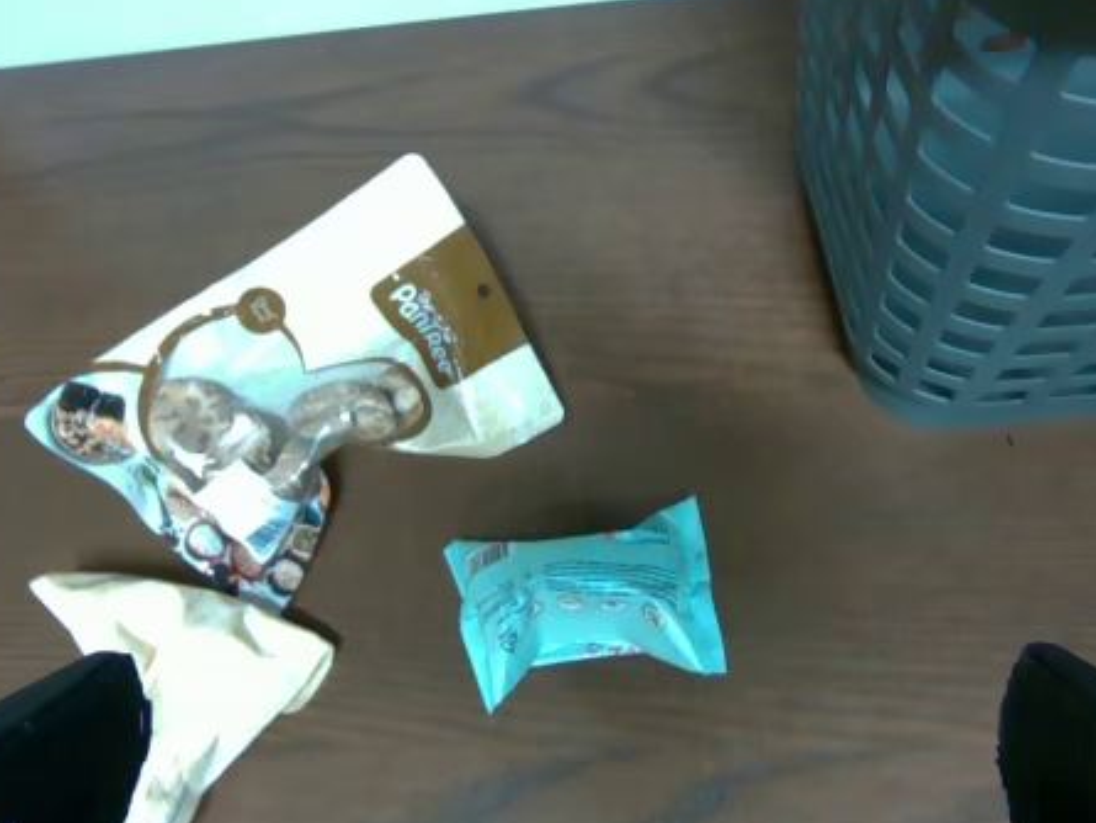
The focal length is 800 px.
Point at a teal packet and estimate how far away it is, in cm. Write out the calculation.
Pixel: (580, 597)
Endpoints: (463, 630), (710, 585)
Span in pixels = sqrt((710 - 463)**2 + (630 - 585)**2) = 251 px
Actual span ~ 11.2 cm
Distance = focal length * actual span / span in pixels = 800 * 11.2 / 251 = 35.7 cm
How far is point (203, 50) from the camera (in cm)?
65.0
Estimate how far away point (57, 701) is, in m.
0.081
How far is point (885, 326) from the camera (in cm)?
35.3
